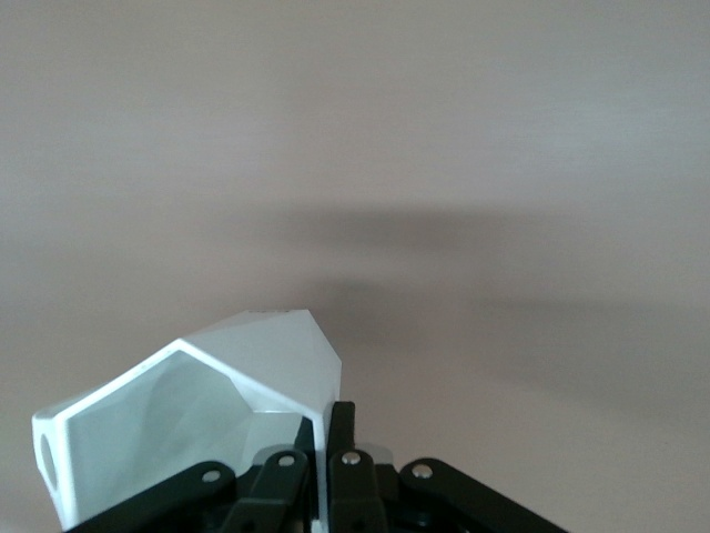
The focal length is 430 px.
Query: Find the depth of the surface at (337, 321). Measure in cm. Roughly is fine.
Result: 35 cm
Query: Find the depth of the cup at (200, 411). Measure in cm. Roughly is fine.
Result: 18 cm
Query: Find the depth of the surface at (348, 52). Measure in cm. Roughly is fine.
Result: 30 cm
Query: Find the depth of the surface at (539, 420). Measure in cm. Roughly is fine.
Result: 31 cm
